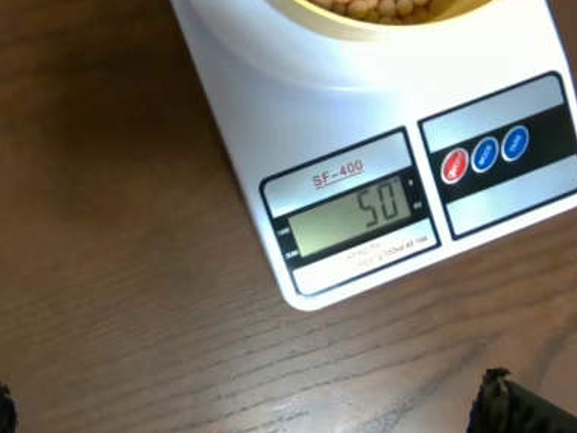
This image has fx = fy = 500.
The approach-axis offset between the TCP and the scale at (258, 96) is 0.137 m.
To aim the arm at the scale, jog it 0.005 m to the right and 0.033 m up.
